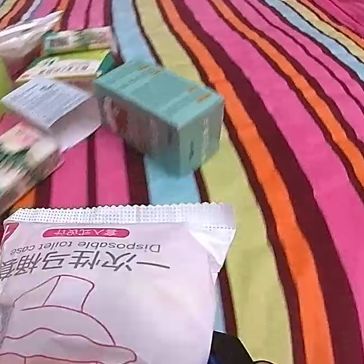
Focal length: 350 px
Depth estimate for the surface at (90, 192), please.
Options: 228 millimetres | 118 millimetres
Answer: 228 millimetres
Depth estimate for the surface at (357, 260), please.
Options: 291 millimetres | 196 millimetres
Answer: 196 millimetres
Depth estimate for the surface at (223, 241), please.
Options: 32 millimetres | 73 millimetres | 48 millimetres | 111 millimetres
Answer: 111 millimetres
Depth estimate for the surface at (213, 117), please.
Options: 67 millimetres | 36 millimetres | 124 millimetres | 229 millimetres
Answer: 229 millimetres
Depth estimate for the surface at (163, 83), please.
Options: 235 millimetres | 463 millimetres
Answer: 235 millimetres
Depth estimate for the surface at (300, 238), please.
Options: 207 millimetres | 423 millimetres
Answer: 207 millimetres
